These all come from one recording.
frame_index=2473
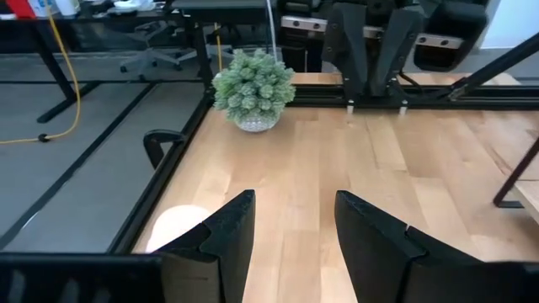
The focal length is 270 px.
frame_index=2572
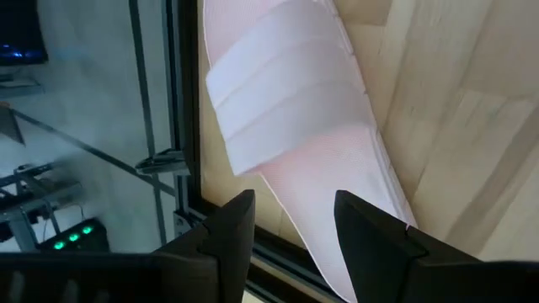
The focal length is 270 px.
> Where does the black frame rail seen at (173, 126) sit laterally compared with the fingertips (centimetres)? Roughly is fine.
11 centimetres left.
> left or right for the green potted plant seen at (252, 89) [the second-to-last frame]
Left.
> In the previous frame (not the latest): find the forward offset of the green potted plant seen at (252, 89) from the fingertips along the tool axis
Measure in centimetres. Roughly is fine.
36 centimetres.
